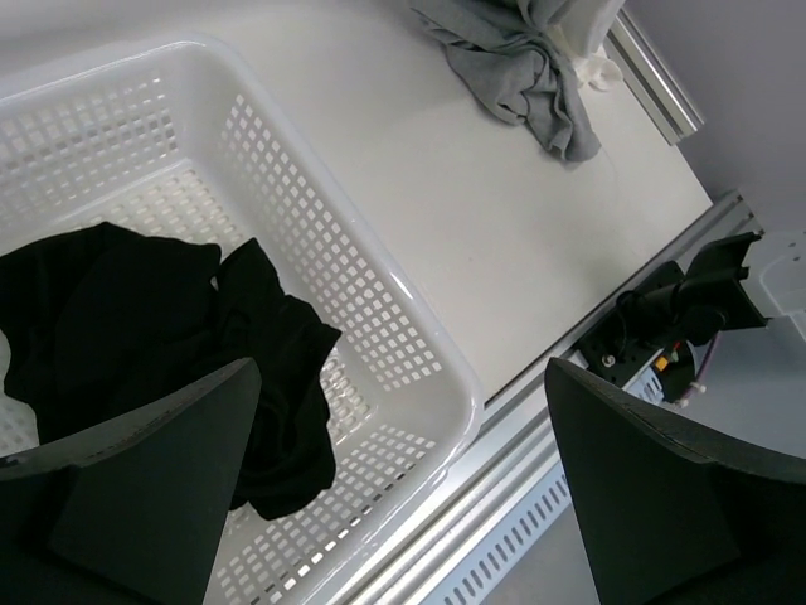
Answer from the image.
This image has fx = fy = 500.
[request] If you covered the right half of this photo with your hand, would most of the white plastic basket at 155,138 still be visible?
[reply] yes
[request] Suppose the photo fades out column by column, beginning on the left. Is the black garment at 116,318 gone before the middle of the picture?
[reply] yes
